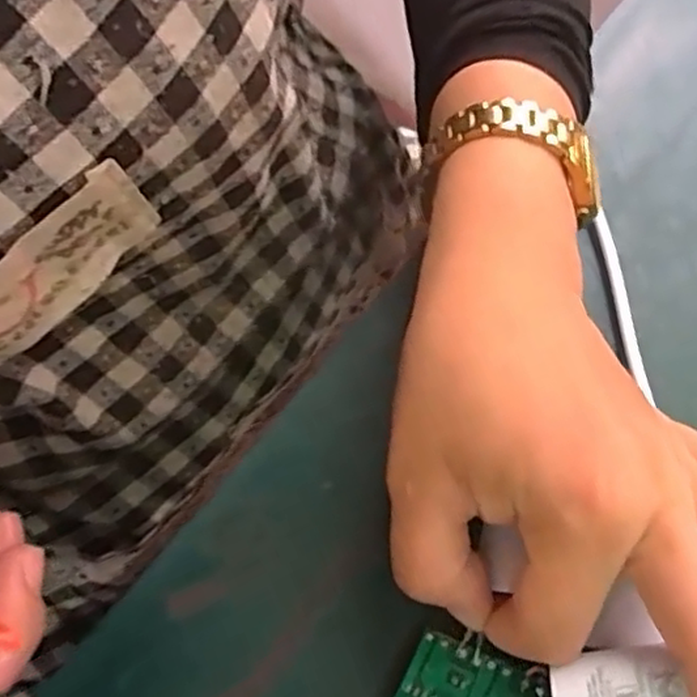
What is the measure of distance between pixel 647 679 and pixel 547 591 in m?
0.04

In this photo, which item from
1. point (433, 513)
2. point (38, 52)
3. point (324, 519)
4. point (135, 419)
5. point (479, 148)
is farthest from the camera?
point (135, 419)

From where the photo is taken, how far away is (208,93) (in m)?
0.19

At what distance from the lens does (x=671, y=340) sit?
0.26 m

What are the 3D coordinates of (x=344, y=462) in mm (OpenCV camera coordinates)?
(0, 38, 247)

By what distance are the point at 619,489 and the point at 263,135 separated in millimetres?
134

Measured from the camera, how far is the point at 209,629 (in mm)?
237

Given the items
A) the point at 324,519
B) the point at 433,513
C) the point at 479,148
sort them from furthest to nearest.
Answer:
the point at 324,519
the point at 479,148
the point at 433,513

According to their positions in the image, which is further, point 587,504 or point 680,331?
point 680,331

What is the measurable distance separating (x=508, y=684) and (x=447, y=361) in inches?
3.87

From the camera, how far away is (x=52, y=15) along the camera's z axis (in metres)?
0.16

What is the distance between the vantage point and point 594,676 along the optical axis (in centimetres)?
17.6

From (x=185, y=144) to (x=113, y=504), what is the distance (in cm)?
17.3

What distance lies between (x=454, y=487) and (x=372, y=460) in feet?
0.20

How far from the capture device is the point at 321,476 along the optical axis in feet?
0.81

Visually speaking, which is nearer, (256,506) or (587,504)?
(587,504)

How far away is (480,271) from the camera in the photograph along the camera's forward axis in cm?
19.3

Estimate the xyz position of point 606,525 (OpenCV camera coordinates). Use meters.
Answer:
(0.061, 0.042, 0.165)

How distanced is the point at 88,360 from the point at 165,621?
8.8cm

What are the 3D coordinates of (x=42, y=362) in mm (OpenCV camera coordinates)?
(-92, 5, 250)

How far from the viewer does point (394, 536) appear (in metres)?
0.20

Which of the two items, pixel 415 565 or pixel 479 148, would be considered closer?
pixel 415 565

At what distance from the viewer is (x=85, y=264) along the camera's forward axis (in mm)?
208
